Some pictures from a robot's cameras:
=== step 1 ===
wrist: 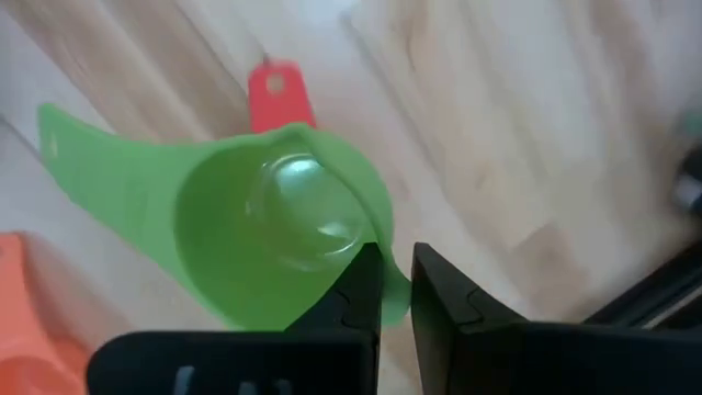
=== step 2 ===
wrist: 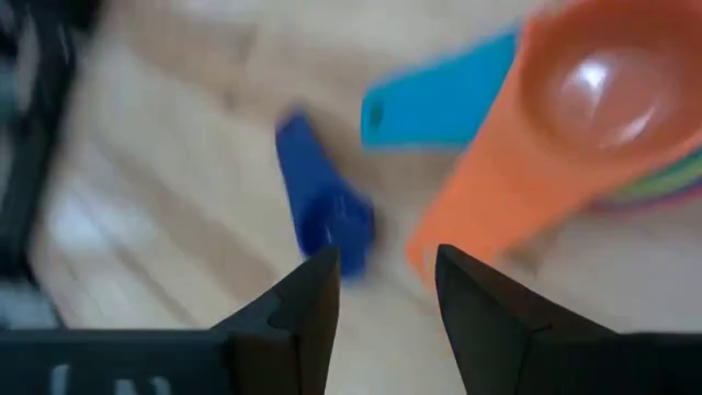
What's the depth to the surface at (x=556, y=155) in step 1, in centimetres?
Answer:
About 26.7 cm
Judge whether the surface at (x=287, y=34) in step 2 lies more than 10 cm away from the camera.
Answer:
Yep
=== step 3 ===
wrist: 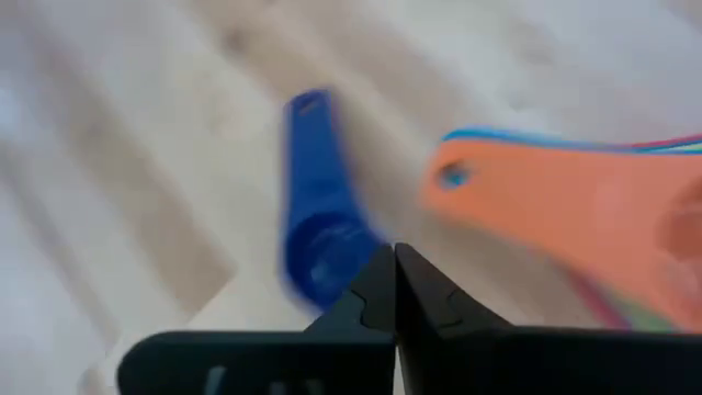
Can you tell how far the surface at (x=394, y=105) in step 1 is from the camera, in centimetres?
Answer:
About 24.1 cm
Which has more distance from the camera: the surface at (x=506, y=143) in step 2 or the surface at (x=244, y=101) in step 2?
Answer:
The surface at (x=244, y=101) in step 2
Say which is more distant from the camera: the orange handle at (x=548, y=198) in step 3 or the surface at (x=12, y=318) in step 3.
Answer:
The surface at (x=12, y=318) in step 3
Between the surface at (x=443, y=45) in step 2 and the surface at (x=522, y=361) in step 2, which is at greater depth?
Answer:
The surface at (x=443, y=45) in step 2
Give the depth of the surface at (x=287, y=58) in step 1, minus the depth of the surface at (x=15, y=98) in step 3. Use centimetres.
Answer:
-5.8 cm
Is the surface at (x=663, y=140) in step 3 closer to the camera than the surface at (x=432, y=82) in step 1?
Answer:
Yep
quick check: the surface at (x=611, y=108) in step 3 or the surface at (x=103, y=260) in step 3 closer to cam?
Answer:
The surface at (x=611, y=108) in step 3
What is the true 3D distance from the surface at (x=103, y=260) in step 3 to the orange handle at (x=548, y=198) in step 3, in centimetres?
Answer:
About 26.6 cm
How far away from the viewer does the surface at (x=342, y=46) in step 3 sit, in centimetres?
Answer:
About 21.3 cm
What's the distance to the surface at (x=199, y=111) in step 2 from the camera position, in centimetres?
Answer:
About 33.4 cm
